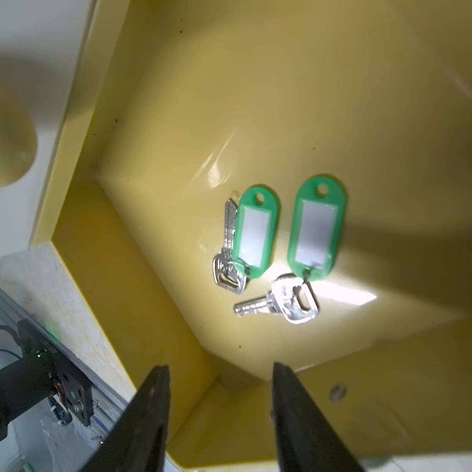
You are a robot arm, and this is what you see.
Which way and how far, horizontally and vertically, to line the fingers up with the pulled-out yellow drawer at pixel (313, 102)?
A: 4.3 cm to the right / 8.3 cm down
B: 4.3 cm to the right / 8.3 cm up
C: 4.3 cm to the left / 8.3 cm down
D: 4.3 cm to the left / 8.3 cm up
Answer: B
Going 3.7 cm along the direction the fingers point: short of the pulled-out yellow drawer at pixel (313, 102) still?
A: Yes
B: No
Answer: A
